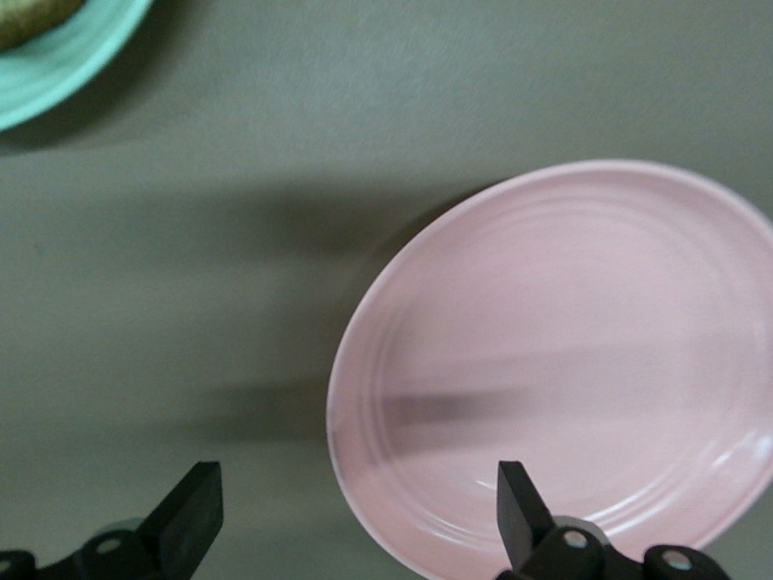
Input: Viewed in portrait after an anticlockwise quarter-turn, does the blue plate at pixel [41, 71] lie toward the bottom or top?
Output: Bottom
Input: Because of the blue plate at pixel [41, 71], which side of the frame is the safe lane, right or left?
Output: Right
